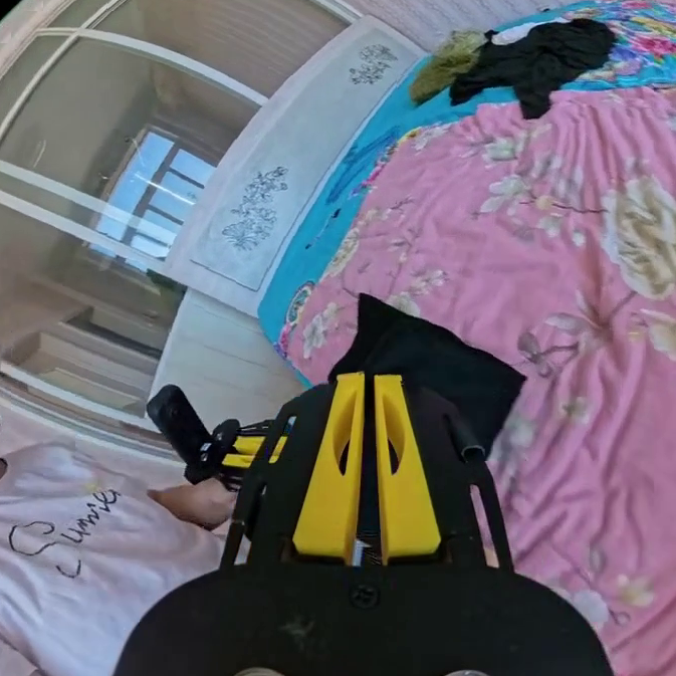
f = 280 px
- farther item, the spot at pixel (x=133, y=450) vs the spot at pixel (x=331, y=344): the spot at pixel (x=133, y=450)
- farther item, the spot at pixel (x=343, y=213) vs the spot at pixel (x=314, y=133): the spot at pixel (x=314, y=133)
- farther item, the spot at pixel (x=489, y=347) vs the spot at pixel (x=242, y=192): the spot at pixel (x=242, y=192)
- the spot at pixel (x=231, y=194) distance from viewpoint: 4.1 feet
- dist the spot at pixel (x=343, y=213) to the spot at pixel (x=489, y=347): 3.0 feet
